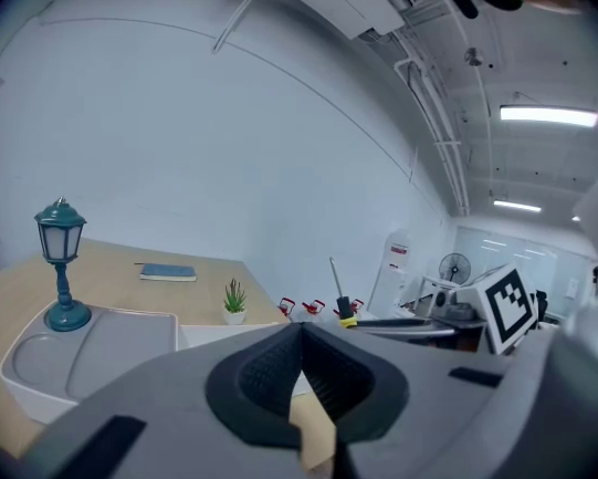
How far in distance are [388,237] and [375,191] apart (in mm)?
686

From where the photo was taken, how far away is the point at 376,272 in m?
2.000

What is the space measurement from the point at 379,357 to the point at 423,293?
520.0 cm

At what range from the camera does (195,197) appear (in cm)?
81.5

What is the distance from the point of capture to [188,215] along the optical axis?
0.814 m

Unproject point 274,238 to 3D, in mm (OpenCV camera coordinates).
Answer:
(-166, -7, 1132)

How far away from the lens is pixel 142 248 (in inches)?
27.34

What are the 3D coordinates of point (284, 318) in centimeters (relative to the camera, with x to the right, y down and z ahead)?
(-4.8, 26.4, 52.8)

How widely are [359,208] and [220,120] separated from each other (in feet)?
4.485

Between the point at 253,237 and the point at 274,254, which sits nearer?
the point at 253,237

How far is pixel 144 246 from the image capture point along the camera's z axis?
70.3 cm

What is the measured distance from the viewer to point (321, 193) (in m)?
1.280

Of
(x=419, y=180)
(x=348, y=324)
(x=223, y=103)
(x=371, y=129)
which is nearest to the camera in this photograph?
(x=348, y=324)

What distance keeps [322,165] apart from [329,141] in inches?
9.14

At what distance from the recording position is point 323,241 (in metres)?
1.388

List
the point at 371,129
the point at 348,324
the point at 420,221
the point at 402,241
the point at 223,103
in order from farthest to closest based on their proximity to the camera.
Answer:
the point at 420,221 > the point at 402,241 > the point at 371,129 > the point at 223,103 > the point at 348,324

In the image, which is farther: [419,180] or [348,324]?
[419,180]

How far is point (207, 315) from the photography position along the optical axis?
0.416 m

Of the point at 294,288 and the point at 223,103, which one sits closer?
the point at 223,103

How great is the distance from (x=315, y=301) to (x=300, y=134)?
1.284m

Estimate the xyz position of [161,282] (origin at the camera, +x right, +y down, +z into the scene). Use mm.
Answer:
(-488, 154, 486)

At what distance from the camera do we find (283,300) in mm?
1152

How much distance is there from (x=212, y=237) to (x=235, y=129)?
25.77 inches
